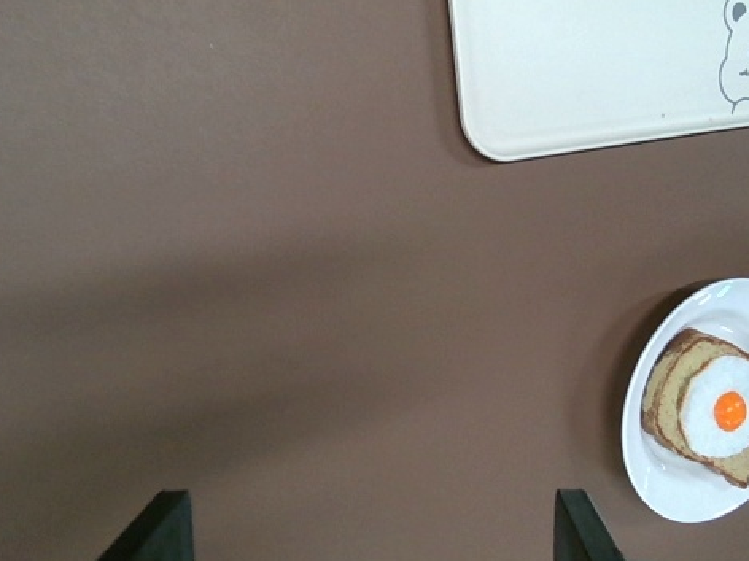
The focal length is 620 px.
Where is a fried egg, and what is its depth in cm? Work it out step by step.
Position in the image: (724, 396)
Edge pixels: (721, 356), (721, 456)
Size in the image = 456 - 356 = 100 px
True size ~ 9.0 cm
Distance = focal length * true size / size in the image = 620 * 9.0 / 100 = 55.8 cm
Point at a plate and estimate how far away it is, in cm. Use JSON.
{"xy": [743, 312], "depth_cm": 54.2}
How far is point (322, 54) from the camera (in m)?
0.382
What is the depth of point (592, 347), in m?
0.506
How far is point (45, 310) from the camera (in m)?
0.345
